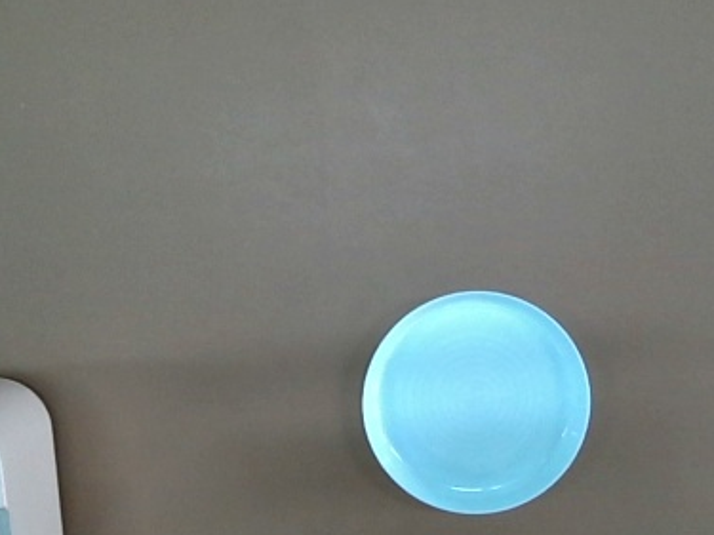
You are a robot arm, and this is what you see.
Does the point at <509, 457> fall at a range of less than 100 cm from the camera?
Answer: yep
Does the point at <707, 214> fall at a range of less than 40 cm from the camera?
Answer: nope
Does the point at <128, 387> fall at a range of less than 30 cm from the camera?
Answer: nope
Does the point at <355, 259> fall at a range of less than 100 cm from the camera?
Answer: yep
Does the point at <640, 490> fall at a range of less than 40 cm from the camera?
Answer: nope
